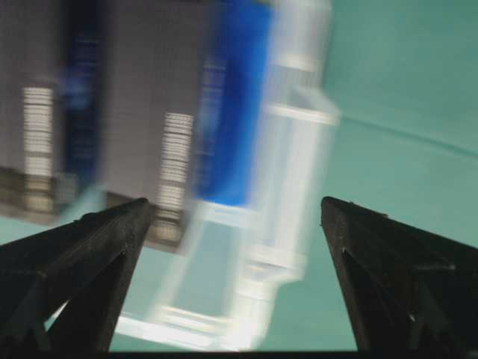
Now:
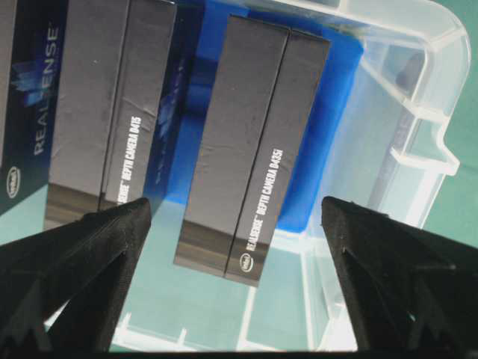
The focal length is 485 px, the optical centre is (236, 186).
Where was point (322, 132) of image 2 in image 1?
[245, 100]
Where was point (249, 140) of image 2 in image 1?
[149, 106]
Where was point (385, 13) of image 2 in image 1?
out of view
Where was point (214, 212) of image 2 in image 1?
[124, 181]
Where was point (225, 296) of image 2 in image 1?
[154, 268]
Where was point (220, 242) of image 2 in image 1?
hidden
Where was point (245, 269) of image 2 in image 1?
[160, 237]
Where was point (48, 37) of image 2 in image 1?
out of view
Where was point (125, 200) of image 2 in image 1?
[37, 174]
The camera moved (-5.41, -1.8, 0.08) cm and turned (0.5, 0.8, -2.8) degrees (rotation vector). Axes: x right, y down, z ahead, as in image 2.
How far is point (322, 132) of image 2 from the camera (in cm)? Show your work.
Same point in image 1: (245, 100)
Lens distortion: small
Without the rotation = (245, 100) rotated by (-0.5, -0.8, 2.8) degrees = (242, 105)
Disparity in x = 242 - 322 = -80 px
Pixels from centre = 242 - 236 = 6 px
Depth = (focal length * move right - pixels from centre * move ahead) / disparity = (485 * (-5.41) - 6 * 0.08) / (-80) = (-2623.85 - 0.48) / (-80) = -2624.33 / (-80) = 32.8 cm
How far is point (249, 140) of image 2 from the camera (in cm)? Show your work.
Same point in image 1: (149, 106)
Lens distortion: small
Without the rotation = (149, 106) rotated by (-0.5, -0.8, 2.8) degrees = (146, 106)
Disparity in x = 146 - 249 = -103 px
Pixels from centre = 146 - 236 = -90 px
Depth = (focal length * move right - pixels from centre * move ahead) / disparity = (485 * (-5.41) - (-90) * 0.08) / (-103) = (-2623.85 - (-7.2)) / (-103) = -2616.65 / (-103) = 25.4 cm
